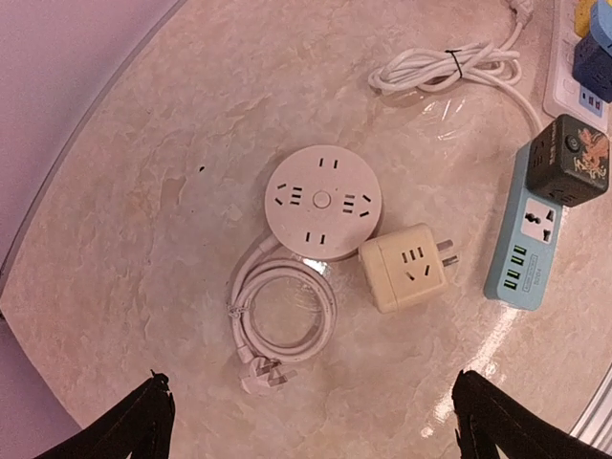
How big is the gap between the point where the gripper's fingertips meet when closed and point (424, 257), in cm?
17.0

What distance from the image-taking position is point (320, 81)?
13.17 inches

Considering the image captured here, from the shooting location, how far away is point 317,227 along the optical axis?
28.2 cm

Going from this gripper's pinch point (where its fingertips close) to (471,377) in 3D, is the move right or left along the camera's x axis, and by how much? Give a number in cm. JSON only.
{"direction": "right", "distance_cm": 4.7}

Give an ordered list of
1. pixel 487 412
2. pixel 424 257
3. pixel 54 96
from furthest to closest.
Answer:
pixel 54 96, pixel 424 257, pixel 487 412

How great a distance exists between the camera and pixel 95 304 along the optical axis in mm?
338

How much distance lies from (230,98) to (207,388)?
30.7 centimetres

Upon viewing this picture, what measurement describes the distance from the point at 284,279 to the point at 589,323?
12.69 inches

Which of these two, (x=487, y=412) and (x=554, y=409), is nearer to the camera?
(x=487, y=412)

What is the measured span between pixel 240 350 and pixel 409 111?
0.921ft

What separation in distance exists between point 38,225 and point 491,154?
56.9 cm

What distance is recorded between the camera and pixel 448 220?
295 millimetres

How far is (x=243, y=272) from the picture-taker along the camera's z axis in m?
0.307

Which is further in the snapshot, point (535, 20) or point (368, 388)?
point (535, 20)

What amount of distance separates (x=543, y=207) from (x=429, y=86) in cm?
16.1

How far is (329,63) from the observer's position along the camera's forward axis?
33.7 centimetres

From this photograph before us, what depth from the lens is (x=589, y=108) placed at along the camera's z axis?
256 mm

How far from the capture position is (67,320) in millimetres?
342

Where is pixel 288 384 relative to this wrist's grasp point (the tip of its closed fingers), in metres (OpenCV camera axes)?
(-0.019, 0.094, 0.200)

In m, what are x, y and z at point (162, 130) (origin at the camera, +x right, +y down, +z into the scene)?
(-0.168, -0.115, 0.355)

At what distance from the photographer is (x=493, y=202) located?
0.290 meters

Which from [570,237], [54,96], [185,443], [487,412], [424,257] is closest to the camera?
[487,412]

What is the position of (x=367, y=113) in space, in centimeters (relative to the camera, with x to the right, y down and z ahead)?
(6.1, -11.7, 32.1)

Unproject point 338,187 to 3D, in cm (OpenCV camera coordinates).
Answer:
(2.6, -3.6, 28.4)

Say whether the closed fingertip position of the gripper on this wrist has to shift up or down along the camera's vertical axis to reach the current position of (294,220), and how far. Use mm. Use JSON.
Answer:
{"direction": "up", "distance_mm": 59}

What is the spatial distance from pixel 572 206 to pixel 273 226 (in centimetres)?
27.1

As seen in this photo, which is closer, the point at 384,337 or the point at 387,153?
the point at 384,337
